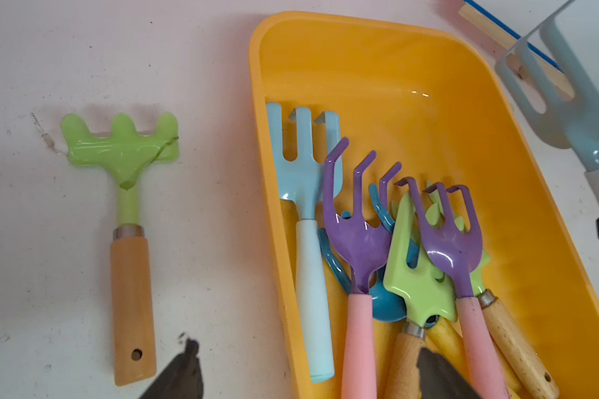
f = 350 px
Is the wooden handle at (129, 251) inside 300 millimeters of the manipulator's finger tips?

yes

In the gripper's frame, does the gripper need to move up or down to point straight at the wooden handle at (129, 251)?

down

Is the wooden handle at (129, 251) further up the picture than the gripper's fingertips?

yes

